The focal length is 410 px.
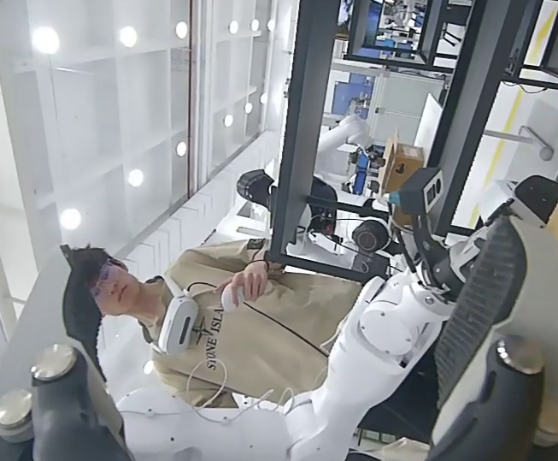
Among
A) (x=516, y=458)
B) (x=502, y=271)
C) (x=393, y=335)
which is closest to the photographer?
(x=516, y=458)

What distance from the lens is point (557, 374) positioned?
0.249 ft

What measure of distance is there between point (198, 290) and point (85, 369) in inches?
44.26

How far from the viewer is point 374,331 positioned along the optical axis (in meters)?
0.55

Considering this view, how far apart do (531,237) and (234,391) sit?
1.06 m

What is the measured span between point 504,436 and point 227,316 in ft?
3.55

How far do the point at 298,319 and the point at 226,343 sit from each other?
0.19 metres

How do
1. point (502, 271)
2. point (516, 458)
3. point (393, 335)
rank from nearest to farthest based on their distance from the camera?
point (516, 458) → point (502, 271) → point (393, 335)

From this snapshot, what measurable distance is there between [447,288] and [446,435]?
1.411ft

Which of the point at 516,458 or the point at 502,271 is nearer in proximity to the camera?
the point at 516,458

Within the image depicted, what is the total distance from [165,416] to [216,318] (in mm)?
469

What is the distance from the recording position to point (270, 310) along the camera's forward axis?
111.9 centimetres

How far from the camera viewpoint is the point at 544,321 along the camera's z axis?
0.250ft

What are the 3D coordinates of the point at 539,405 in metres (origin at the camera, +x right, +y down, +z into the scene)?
(0.044, 0.030, 0.070)

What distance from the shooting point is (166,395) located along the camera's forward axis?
671 millimetres

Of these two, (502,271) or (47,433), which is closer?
(47,433)

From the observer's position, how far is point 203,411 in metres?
0.68

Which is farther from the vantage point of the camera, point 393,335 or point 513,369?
point 393,335

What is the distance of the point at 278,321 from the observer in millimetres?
1103

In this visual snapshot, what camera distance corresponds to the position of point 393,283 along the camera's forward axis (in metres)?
0.53

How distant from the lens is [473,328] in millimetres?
91

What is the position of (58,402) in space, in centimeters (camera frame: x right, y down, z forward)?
(-3.7, 2.9, 7.3)

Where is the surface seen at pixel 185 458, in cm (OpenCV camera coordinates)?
(-14.1, 33.9, 64.0)
